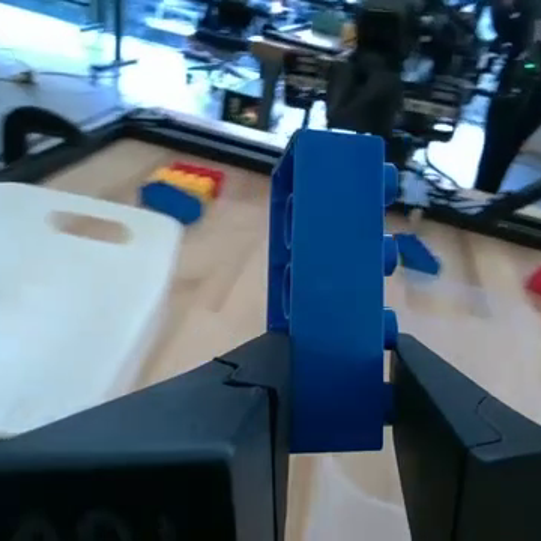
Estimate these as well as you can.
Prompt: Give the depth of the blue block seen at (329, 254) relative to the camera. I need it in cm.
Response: 10.1 cm

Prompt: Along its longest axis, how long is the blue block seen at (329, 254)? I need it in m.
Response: 0.066 m

